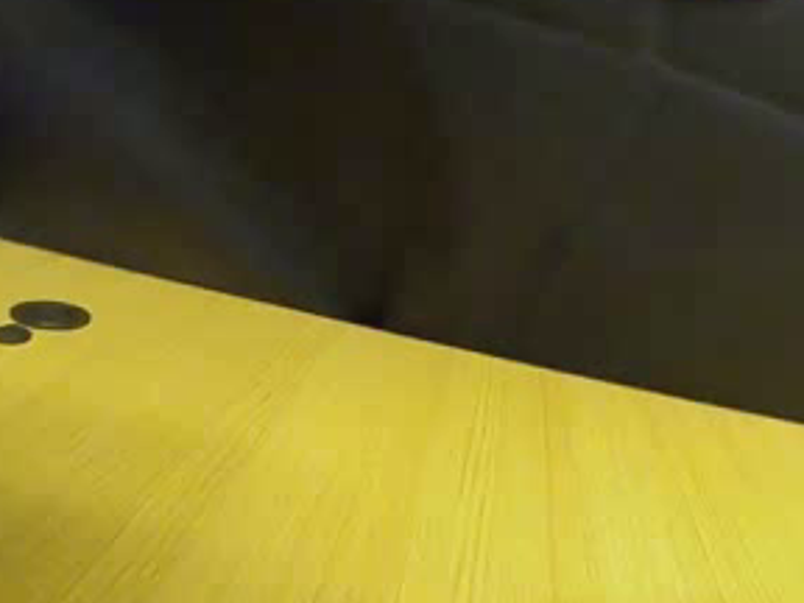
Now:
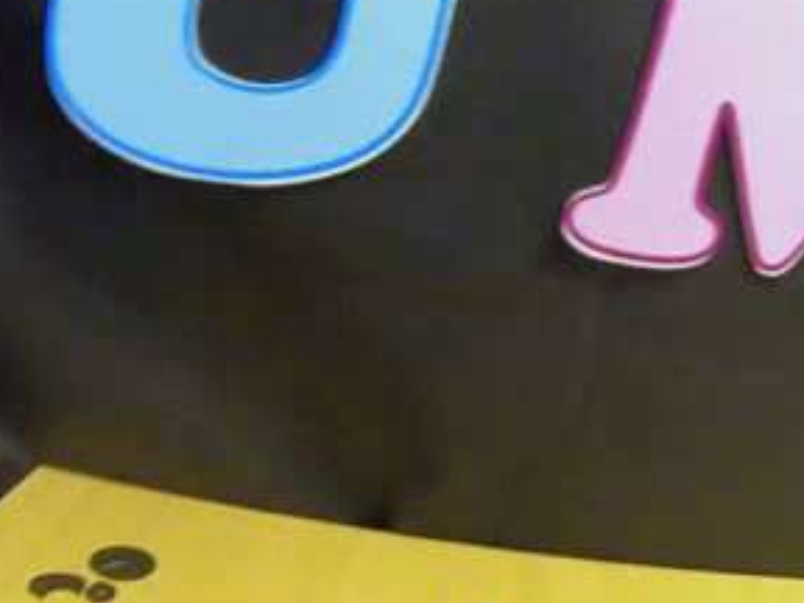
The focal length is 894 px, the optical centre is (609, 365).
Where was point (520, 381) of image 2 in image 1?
[562, 125]
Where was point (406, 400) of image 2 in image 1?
[422, 142]
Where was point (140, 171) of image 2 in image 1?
out of view
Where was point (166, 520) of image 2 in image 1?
[115, 288]
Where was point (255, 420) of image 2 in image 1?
[240, 166]
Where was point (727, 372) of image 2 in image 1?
out of view
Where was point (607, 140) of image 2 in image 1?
out of view
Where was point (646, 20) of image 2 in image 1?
out of view
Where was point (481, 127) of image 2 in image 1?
out of view
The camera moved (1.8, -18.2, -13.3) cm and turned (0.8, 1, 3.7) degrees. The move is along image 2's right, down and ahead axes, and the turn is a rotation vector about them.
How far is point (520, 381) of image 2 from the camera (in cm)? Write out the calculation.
Match in image 1: (562, 125)
Lens distortion: too large to triangulate
Depth: about 70.3 cm
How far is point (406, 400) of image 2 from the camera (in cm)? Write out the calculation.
Match in image 1: (422, 142)
Lens distortion: too large to triangulate
Depth: about 69.9 cm
